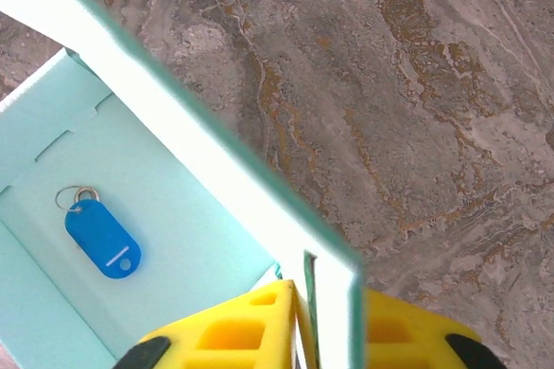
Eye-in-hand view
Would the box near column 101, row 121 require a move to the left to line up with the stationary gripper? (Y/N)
N
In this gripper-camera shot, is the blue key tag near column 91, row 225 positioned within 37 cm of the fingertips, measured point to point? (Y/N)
Y
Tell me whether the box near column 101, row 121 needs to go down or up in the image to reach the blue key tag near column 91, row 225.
down
